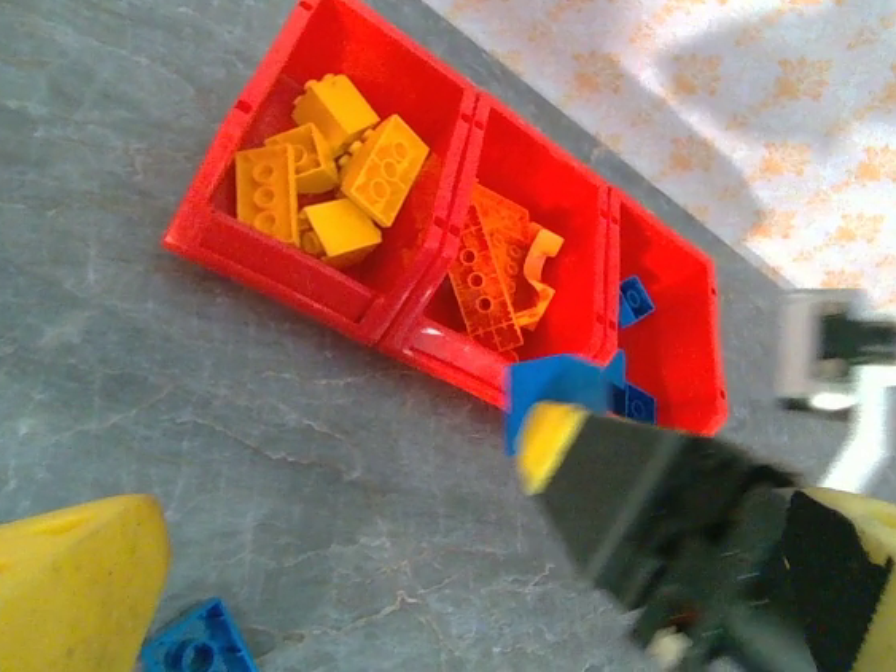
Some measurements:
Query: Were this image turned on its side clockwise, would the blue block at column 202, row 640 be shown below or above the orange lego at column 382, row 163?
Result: above
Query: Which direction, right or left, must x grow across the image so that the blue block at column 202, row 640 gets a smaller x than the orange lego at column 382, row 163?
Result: right
